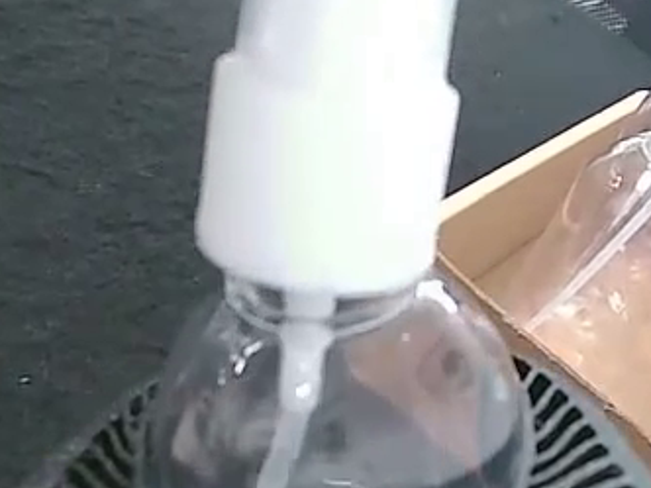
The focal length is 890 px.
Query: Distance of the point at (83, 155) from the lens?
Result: 31.0 centimeters.
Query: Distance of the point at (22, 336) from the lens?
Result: 24.8 centimeters.
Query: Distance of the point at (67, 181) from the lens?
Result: 29.8 centimeters.
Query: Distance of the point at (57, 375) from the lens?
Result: 24.3 centimeters.
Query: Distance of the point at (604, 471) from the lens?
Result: 10.2 centimeters.
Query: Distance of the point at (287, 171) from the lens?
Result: 8.7 centimeters.
